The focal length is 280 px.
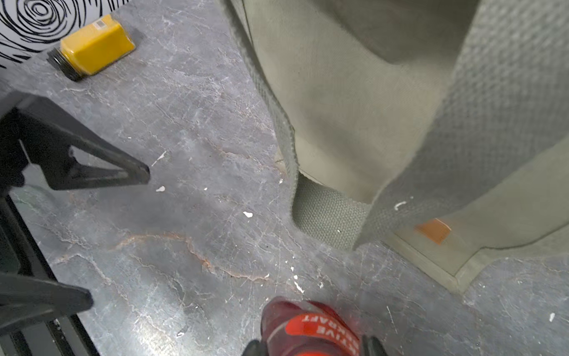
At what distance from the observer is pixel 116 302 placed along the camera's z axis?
0.30 m

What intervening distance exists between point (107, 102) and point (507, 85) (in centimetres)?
50.1

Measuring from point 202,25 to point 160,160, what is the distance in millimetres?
256

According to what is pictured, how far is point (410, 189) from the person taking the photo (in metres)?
0.11

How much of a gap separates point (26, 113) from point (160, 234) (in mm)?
171

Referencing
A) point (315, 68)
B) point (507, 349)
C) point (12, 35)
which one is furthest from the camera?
point (12, 35)

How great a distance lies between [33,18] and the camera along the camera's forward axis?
0.56 m

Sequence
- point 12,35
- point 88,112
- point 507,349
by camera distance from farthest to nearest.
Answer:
point 12,35 → point 88,112 → point 507,349

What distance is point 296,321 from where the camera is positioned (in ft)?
0.35

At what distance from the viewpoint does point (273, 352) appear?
92mm

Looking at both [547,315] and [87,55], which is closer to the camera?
[547,315]

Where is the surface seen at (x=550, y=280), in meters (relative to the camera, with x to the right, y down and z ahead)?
(0.268, 0.096, 0.251)

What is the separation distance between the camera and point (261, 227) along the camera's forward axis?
0.32 metres

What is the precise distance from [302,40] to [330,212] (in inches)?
4.13

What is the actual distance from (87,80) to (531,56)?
56.0cm

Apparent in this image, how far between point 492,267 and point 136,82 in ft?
1.74

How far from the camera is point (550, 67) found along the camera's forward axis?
5.6 cm

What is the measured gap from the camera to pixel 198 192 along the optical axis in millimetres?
352

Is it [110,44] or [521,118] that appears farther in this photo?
[110,44]

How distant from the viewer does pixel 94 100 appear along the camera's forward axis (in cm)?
45.2

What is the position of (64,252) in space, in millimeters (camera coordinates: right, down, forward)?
(-246, 80, 339)

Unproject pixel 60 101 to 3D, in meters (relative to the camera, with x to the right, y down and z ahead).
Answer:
(-0.329, -0.104, 0.458)

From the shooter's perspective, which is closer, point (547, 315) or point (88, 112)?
point (547, 315)
